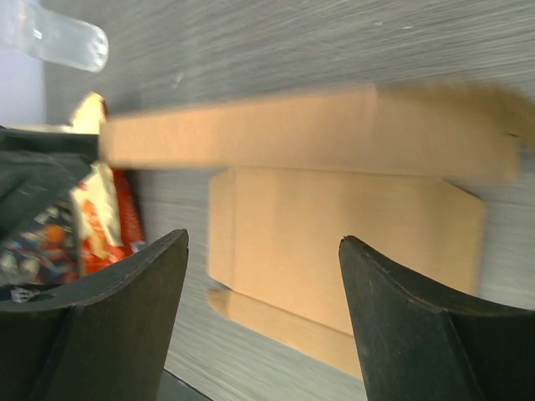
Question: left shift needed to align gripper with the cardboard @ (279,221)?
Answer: No.

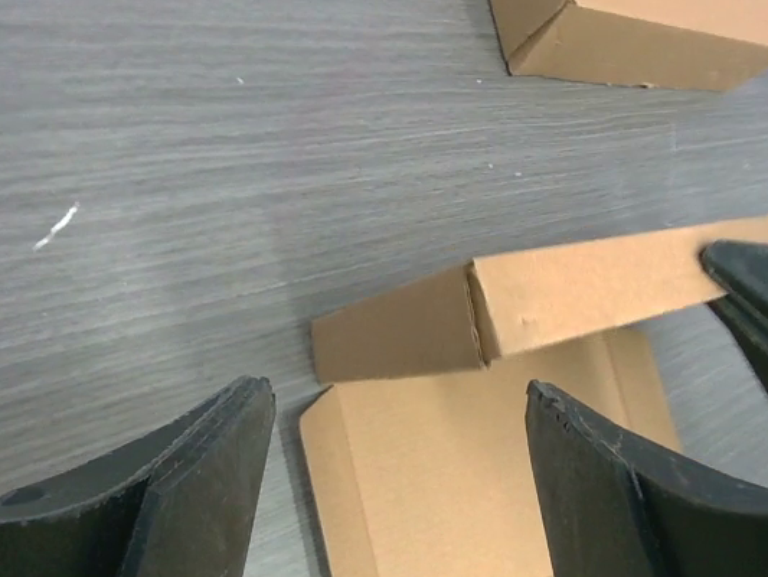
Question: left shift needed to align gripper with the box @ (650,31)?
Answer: No.

